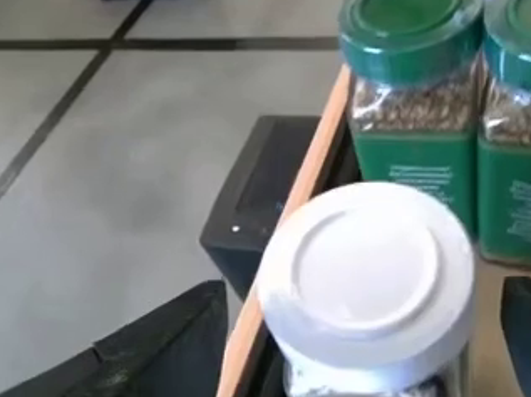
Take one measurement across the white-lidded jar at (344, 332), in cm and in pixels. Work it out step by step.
Physical size ≈ 3.8 cm
Edge pixels: (268, 329), (471, 337)
Size in pixels = sqrt((471 - 268)^2 + (337 - 329)^2) = 203 px
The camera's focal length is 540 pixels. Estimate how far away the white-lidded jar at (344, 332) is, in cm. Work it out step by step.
Depth = focal length * physical size / size in pixels = 540 * 3.8 / 203 = 10.1 cm
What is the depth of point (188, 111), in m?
1.702
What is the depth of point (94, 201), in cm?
155.0
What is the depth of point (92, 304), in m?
1.320
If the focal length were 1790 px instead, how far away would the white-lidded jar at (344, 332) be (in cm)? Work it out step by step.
Depth = focal length * physical size / size in pixels = 1790 * 3.8 / 203 = 33.5 cm
